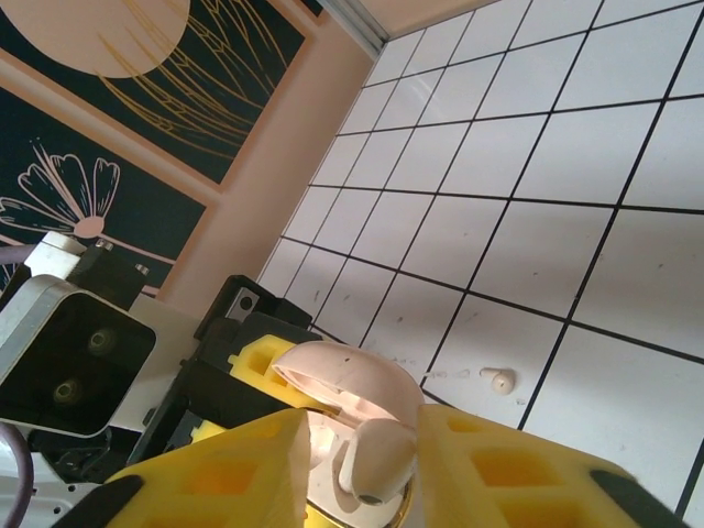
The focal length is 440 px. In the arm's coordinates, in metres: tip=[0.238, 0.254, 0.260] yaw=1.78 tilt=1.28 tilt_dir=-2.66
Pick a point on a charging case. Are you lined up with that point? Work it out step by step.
Charging case: pixel (355, 382)
Where the gripper would land if lowered straight down: (372, 433)
Gap right in the picture ≈ -0.004 m
Gap up in the picture ≈ 0.013 m
Picture right, in the arm's axes = (cos(yaw), sin(yaw)) = (cos(1.78), sin(1.78)) = (-0.208, 0.978)
Picture up, in the arm's axes = (-sin(yaw), cos(yaw)) = (-0.978, -0.208)
Move = gap right × picture right + gap up × picture up = -0.004 × (-0.208, 0.978) + 0.013 × (-0.978, -0.208) = (-0.012, -0.007) m
New position = tip + move = (0.238, 0.254) + (-0.012, -0.007) = (0.226, 0.247) m
Length of the move = √((-0.012)² + (-0.007)²) = 0.014 m
Lined up (within 0.02 m)? 0.014 < 0.02, so yes
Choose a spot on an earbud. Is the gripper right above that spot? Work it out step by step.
Earbud: pixel (502, 376)
Where the gripper would land if lowered straight down: (372, 433)
Gap right in the picture ≈ -0.065 m, ignoring height (the point only appears right of the landing spot because of the viewpoint)
Gap up in the picture ≈ 0.122 m
Picture right, in the arm's axes = (cos(yaw), sin(yaw)) = (cos(1.78), sin(1.78)) = (-0.208, 0.978)
Picture up, in the arm's axes = (-sin(yaw), cos(yaw)) = (-0.978, -0.208)
Move = gap right × picture right + gap up × picture up = -0.065 × (-0.208, 0.978) + 0.122 × (-0.978, -0.208) = (-0.106, -0.089) m
New position = tip + move = (0.238, 0.254) + (-0.106, -0.089) = (0.132, 0.165) m
Length of the move = √((-0.106)² + (-0.089)²) = 0.138 m
Lined up (within 0.02 m)? 0.138 ≥ 0.02, so no
